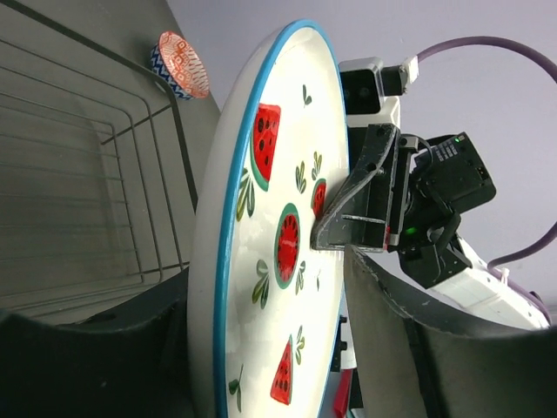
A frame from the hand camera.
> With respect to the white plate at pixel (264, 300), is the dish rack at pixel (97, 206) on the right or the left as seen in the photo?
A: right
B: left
B
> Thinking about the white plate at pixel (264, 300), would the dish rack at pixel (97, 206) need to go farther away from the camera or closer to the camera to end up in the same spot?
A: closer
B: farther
A
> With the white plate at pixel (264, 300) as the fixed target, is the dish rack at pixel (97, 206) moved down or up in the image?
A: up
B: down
B
